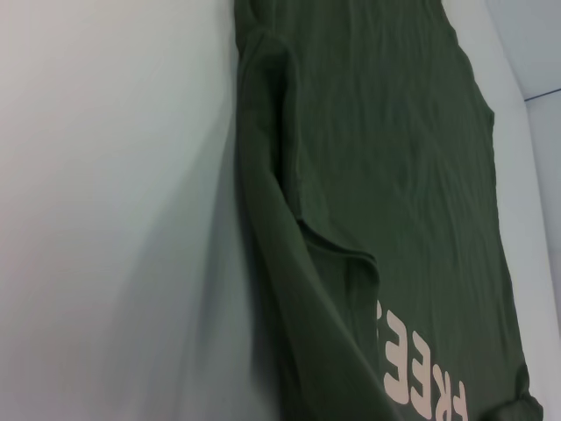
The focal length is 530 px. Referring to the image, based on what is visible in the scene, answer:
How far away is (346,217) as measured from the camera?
0.320 metres

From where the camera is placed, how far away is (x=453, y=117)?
603mm

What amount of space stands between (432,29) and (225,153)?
0.456 meters

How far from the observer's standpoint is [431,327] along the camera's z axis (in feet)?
1.317

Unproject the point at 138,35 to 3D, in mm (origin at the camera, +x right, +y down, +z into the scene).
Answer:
(-52, -69, 207)

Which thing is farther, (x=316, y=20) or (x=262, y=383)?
(x=316, y=20)

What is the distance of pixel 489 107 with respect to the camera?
2.558ft

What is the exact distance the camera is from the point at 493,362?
0.517m

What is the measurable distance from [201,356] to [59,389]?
5.8 centimetres

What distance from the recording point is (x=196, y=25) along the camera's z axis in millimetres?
240

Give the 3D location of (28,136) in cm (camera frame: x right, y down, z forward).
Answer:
(-7.2, -2.3, 15.8)

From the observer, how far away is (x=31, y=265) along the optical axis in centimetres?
15.0

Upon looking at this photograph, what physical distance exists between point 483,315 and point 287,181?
352 millimetres

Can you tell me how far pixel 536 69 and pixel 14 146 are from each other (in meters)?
1.177

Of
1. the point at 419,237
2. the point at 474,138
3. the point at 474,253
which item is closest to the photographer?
the point at 419,237

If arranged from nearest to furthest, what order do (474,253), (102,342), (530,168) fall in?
1. (102,342)
2. (474,253)
3. (530,168)

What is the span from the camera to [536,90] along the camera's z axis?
116.6 centimetres

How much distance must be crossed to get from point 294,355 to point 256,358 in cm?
1.6

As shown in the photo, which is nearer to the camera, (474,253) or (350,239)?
(350,239)

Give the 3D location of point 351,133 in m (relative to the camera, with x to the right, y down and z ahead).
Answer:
(0.052, -0.054, 0.357)

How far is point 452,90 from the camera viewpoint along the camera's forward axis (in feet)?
2.042

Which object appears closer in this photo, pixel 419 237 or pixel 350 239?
pixel 350 239
